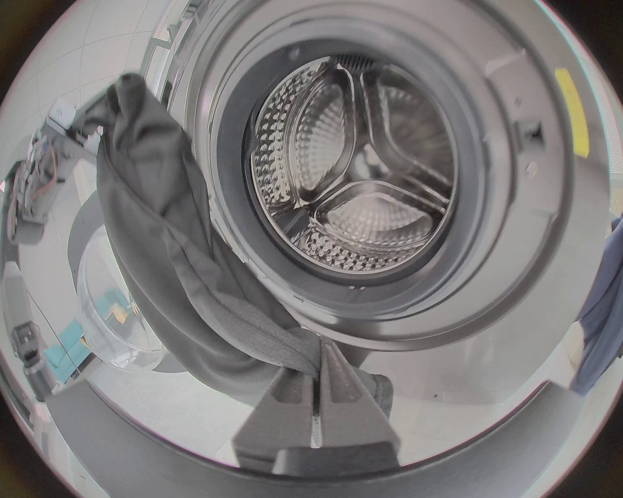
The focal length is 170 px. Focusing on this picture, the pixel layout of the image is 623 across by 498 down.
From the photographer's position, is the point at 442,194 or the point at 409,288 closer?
the point at 409,288

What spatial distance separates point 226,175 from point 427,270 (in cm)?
28.6

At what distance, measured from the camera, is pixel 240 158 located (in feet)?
0.767

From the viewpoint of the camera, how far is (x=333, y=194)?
45.4cm

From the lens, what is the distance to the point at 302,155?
0.446 m

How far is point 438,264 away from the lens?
123 mm

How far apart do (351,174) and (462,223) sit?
336 mm

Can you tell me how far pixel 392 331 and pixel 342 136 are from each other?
1.329ft

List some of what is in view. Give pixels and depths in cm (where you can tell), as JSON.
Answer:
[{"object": "garment", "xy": [169, 246]}, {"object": "bare steel drum", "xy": [351, 169], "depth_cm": 37.9}]

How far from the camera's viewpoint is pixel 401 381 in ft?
0.778

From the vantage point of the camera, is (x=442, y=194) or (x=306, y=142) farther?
(x=306, y=142)

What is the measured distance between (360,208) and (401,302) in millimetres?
332

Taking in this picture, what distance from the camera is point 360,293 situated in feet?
0.740

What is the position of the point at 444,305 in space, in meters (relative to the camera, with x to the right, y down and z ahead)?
(0.126, 0.054, 0.131)

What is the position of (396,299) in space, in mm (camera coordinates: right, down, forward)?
(89, 53, 162)

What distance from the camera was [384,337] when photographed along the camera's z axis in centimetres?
20.0

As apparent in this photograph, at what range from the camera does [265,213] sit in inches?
12.26
